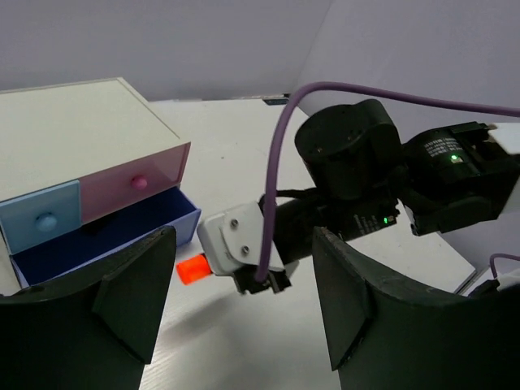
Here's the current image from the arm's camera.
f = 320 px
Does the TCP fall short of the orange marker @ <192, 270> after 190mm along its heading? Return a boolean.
False
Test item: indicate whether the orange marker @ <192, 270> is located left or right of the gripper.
Looks like left.
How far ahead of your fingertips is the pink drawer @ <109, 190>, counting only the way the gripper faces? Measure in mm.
The pink drawer @ <109, 190> is 161mm ahead.
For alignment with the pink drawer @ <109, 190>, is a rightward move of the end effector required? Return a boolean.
False
